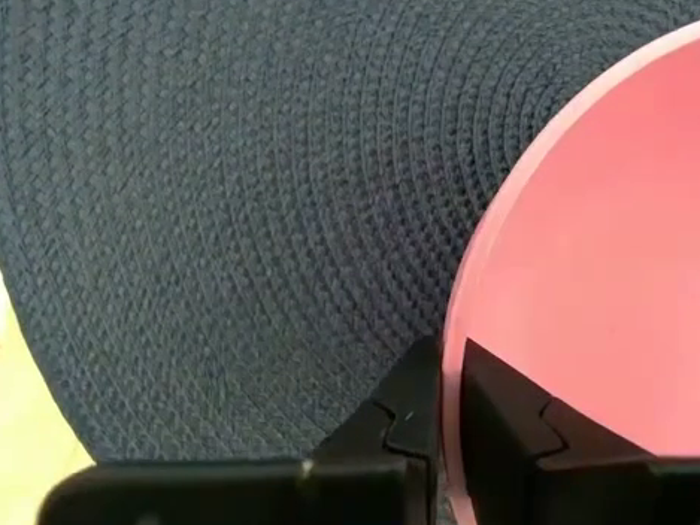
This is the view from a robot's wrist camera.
depth gap pixel (473, 478) vs pixel (102, 475): 1.9 in
depth excess of pixel (258, 173) over pixel (420, 375): 2.5 in
pixel (26, 291) observed depth: 5.7 in
sensor-to-pixel (161, 163) distance: 5.7 in
lens-to-pixel (444, 184) distance: 6.0 in
